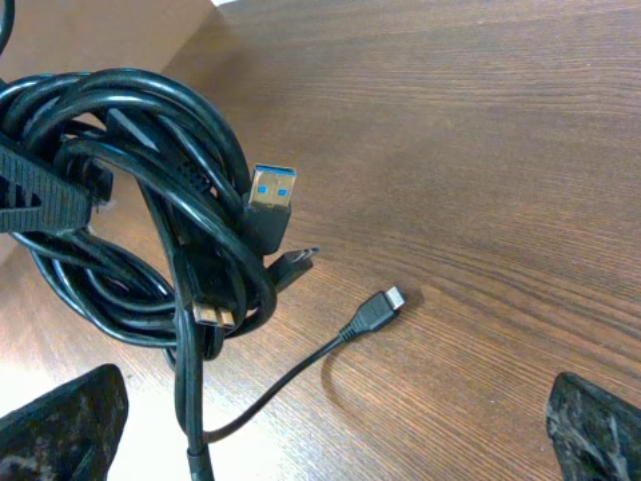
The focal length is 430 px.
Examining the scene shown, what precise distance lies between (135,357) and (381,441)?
0.923 feet

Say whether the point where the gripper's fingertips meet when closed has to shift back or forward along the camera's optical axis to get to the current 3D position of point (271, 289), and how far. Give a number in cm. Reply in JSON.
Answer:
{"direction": "forward", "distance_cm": 4.9}

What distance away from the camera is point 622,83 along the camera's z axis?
0.294 meters

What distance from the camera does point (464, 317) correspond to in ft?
0.891

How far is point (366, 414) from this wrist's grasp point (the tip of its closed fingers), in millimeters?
196

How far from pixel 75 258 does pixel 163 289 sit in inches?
1.38

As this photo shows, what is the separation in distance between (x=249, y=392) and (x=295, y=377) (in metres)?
0.043

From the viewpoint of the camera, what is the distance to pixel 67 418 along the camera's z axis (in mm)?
77

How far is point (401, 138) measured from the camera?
0.391m

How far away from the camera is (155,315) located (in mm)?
173

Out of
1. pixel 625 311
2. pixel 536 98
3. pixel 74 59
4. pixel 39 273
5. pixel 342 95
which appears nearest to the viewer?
pixel 625 311

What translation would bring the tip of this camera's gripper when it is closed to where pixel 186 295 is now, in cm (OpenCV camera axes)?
(-4.7, -1.7, 4.6)

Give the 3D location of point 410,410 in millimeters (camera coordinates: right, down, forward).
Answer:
(55, 103, 259)

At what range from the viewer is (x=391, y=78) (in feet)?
1.466

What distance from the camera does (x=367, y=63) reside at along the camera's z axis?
48.6 centimetres

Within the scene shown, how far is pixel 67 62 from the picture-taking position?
765mm

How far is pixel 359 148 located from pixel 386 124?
0.034 metres

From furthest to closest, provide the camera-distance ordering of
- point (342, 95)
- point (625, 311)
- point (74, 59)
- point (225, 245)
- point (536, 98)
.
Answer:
point (74, 59) > point (342, 95) > point (536, 98) > point (625, 311) > point (225, 245)

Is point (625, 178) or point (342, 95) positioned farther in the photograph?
point (342, 95)

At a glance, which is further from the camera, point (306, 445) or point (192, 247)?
point (306, 445)

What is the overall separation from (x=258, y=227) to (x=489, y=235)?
0.205 meters

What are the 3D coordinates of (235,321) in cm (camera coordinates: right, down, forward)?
(-2.8, 2.7, 14.7)

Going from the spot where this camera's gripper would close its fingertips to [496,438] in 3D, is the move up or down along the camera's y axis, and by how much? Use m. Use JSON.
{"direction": "down", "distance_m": 0.072}

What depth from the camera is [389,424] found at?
0.862 feet

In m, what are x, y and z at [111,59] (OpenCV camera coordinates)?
(-0.383, -0.333, 0.808)

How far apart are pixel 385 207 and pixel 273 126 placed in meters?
0.230

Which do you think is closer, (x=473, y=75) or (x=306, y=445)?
(x=306, y=445)
